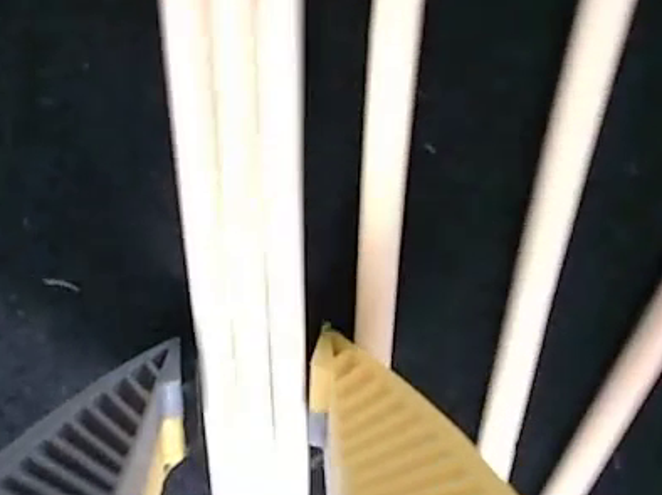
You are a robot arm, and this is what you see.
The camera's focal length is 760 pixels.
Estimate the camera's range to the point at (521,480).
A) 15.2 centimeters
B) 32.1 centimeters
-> A)
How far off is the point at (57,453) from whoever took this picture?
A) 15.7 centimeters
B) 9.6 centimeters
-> B)
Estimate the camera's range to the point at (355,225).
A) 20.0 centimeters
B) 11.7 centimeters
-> B)
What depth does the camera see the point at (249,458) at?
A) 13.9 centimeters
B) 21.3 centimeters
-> A)
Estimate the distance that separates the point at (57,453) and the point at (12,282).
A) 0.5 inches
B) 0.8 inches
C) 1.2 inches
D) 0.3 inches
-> C)
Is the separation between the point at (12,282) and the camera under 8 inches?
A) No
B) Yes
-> B)
